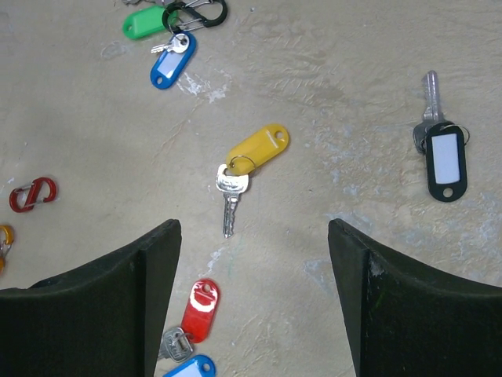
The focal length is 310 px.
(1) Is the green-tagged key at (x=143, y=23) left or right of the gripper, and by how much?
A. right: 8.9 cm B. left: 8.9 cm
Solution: B. left: 8.9 cm
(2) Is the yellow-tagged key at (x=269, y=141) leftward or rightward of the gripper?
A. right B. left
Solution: A. right
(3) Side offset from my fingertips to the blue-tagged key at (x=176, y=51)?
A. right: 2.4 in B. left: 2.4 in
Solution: B. left: 2.4 in
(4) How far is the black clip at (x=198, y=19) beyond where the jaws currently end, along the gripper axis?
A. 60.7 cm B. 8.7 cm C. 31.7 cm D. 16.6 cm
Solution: D. 16.6 cm
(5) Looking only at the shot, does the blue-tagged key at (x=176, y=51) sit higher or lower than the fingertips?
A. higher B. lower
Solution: A. higher
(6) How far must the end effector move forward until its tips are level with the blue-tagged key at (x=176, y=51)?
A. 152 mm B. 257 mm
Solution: A. 152 mm
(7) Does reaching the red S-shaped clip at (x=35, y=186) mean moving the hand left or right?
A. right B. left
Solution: B. left
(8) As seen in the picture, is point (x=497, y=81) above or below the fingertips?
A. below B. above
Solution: B. above
